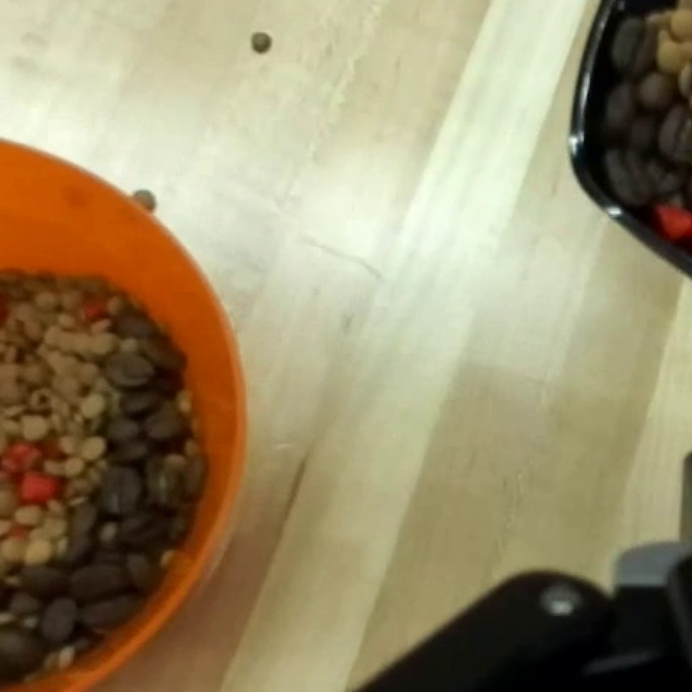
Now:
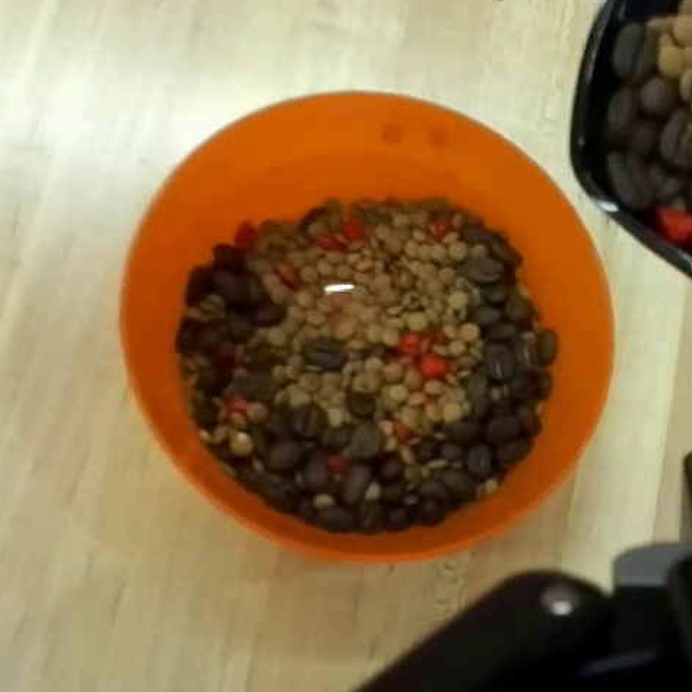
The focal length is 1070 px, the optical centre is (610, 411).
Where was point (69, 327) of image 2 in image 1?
out of view
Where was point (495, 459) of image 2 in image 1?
[80, 620]
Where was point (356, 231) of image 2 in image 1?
out of view
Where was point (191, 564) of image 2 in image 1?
out of view
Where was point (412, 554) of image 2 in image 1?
out of view
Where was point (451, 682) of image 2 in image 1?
on the gripper
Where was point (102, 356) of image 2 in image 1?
out of view
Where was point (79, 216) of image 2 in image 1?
out of view
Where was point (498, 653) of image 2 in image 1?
on the gripper
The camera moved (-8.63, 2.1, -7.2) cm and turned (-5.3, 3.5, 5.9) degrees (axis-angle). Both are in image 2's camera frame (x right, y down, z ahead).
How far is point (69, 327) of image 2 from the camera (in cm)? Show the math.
Same point in image 1: out of view, so can't triangulate
Depth by eye ≈ 28.3 cm
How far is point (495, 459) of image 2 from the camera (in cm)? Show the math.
Same point in image 1: (80, 620)
Lens distortion: small
With the camera's turn undone = (80, 620) rotated by (5.3, -3.5, -5.9) degrees = (25, 581)
Parallax in x = 25 − 495 = -470 px
Pixels from centre = 25 − 610 = -585 px
Depth = (focal length × move right − pixels from centre × move ahead) / parallax = (1070 × (-8.63) − (-585) × (-7.2)) / (-470) = (-9234.1 − 4212) / (-470) = -13446.1 / (-470) = 28.6 cm
